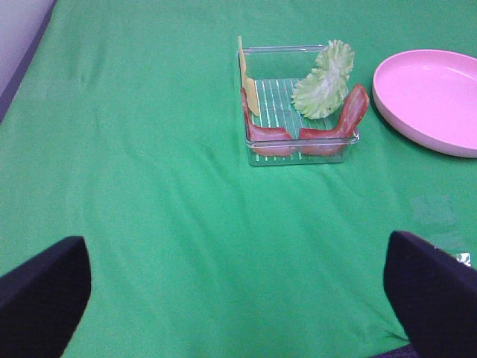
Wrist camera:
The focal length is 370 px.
### Are my fingertips within 40 inches of the green lettuce leaf?
[a] Yes
[b] No
[a] Yes

